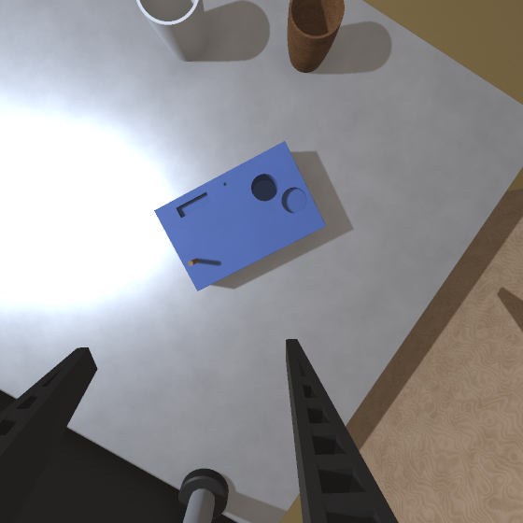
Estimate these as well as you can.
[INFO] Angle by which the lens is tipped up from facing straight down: 6 degrees
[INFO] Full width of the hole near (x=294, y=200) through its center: 1.5 inches
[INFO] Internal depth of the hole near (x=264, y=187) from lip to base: 2.0 inches
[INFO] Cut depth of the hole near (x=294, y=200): 0.4 inches
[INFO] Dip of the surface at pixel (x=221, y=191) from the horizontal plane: 0 degrees
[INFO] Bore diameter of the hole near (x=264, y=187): 1.6 inches
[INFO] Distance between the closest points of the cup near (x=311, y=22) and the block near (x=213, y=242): 4.7 inches
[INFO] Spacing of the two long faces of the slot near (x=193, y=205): 0.7 inches
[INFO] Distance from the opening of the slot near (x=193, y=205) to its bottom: 0.3 inches
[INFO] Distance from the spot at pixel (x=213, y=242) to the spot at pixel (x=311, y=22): 14.1 inches
